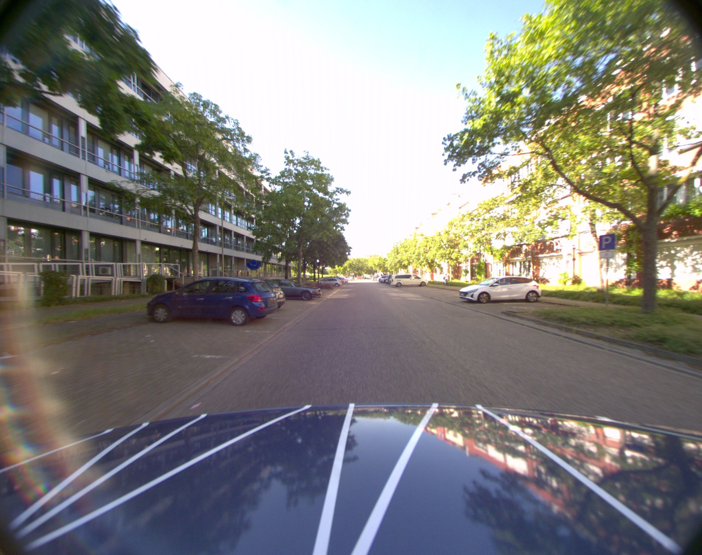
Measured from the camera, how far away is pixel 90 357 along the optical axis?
5.03 m

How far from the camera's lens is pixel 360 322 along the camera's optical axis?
886 cm

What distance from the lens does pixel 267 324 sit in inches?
344

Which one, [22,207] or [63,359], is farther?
[22,207]

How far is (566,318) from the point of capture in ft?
24.4

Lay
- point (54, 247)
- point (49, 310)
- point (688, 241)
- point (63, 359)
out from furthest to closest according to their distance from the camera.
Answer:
point (54, 247)
point (688, 241)
point (49, 310)
point (63, 359)

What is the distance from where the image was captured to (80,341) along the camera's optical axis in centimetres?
600

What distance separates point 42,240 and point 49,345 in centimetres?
1519

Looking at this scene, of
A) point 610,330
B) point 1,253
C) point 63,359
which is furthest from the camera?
point 1,253

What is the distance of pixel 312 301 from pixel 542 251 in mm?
22541

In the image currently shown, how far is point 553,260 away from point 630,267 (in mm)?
7858

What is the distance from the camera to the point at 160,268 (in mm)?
19141

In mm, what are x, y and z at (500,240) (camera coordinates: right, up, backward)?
(15385, 4153, -25648)

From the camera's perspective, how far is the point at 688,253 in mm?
13399

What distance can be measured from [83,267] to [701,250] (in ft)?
109

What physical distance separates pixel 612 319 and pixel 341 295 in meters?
17.2

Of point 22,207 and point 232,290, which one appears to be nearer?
point 232,290

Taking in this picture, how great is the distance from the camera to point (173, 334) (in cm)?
705

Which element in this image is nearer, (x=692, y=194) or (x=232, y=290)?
(x=232, y=290)

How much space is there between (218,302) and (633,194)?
14009 mm

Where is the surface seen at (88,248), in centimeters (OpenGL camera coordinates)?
(-1694, 203, -1584)

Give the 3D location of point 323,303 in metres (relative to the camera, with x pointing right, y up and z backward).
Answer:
(-1.86, -1.49, -15.77)

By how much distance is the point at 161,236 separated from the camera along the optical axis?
21.6 m
